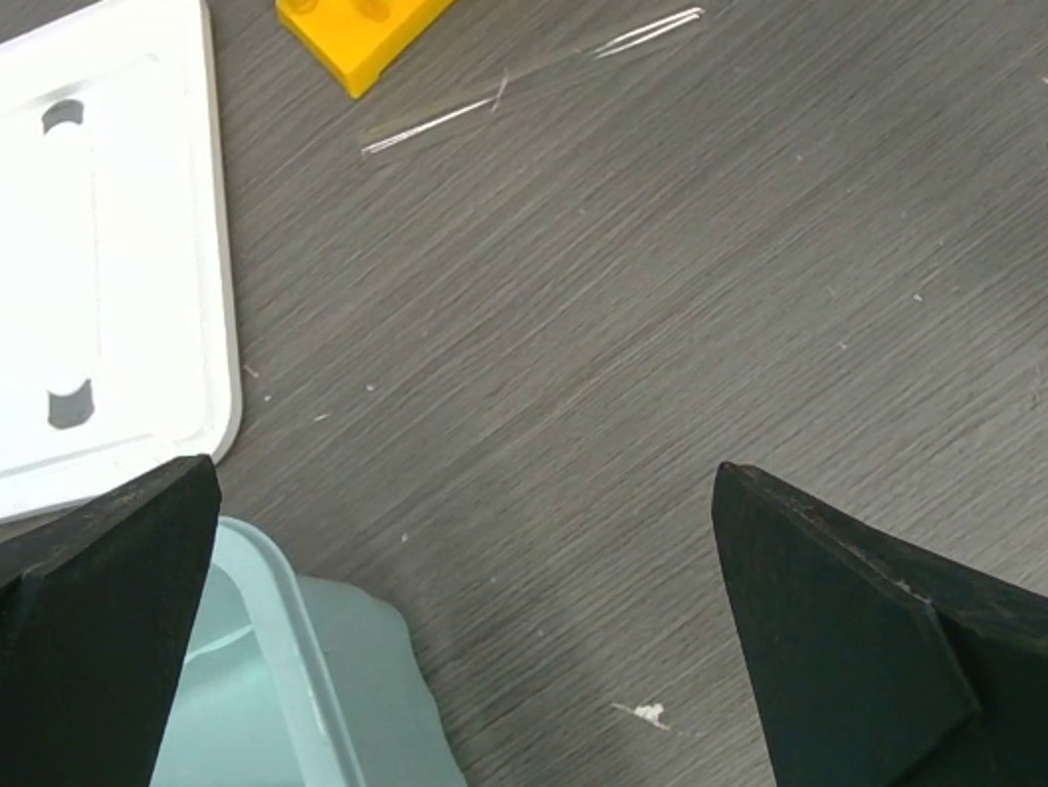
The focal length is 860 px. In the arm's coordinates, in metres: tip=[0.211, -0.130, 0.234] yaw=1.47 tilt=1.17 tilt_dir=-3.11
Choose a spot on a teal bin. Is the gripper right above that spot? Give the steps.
Teal bin: pixel (306, 722)
Where the gripper would land: (635, 553)
Error right in the picture ≈ -0.071 m
Error up in the picture ≈ -0.051 m
Picture right, in the arm's axes = (cos(yaw), sin(yaw)) = (cos(1.47), sin(1.47)) = (0.101, 0.995)
Picture up, in the arm's axes = (-sin(yaw), cos(yaw)) = (-0.995, 0.101)
Move = error right * picture right + error up * picture up = -0.071 * (0.101, 0.995) + (-0.051) * (-0.995, 0.101) = (0.044, -0.076) m
Target = tip + move = (0.211, -0.130) + (0.044, -0.076) = (0.255, -0.206) m
Length of the move = sqrt(0.044^2 + (-0.076)^2) = 0.088 m
Lined up (within 0.02 m)? 0.088 >= 0.02, so no
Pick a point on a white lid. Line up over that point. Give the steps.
White lid: pixel (66, 357)
Where the gripper would land: (635, 553)
Error right in the picture ≈ -0.301 m
Error up in the picture ≈ 0.110 m
Picture right, in the arm's axes = (cos(yaw), sin(yaw)) = (cos(1.47), sin(1.47)) = (0.101, 0.995)
Picture up, in the arm's axes = (-sin(yaw), cos(yaw)) = (-0.995, 0.101)
Move = error right * picture right + error up * picture up = -0.301 * (0.101, 0.995) + 0.110 * (-0.995, 0.101) = (-0.140, -0.288) m
Target = tip + move = (0.211, -0.130) + (-0.140, -0.288) = (0.071, -0.418) m
Length of the move = sqrt((-0.140)^2 + (-0.288)^2) = 0.320 m
Lined up to begin with (within 0.02 m)? 0.320 >= 0.02, so no
